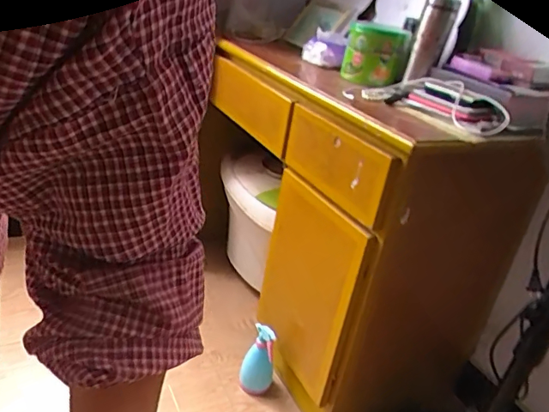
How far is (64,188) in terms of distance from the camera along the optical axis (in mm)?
293

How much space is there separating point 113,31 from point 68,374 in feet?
0.73

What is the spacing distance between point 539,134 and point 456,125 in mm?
232

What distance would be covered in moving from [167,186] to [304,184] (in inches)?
31.43

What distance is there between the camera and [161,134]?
0.27 metres

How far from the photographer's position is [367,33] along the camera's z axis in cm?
111.0

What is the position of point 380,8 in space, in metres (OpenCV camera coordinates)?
(0.293, -0.546, 1.351)

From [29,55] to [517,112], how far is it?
1075 millimetres

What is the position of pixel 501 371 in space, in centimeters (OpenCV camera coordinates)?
(46.8, 34.0, 100.8)

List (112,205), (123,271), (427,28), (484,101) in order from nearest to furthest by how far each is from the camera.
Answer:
1. (112,205)
2. (123,271)
3. (484,101)
4. (427,28)

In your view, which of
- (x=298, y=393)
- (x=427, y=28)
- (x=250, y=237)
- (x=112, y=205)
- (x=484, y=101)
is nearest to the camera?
(x=112, y=205)

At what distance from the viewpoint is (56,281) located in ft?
1.12

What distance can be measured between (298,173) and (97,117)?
0.85 meters

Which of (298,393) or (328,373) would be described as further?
(298,393)

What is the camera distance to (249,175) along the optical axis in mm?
1529

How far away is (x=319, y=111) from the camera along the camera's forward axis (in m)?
1.02

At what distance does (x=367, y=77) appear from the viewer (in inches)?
45.09

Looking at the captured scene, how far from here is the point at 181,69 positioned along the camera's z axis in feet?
0.88

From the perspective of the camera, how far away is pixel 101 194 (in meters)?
0.29

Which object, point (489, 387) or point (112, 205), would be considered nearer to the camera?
point (112, 205)

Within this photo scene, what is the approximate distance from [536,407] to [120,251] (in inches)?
52.05

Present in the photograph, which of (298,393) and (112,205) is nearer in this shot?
(112,205)

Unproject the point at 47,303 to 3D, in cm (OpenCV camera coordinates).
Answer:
(-16.2, 7.0, 34.9)
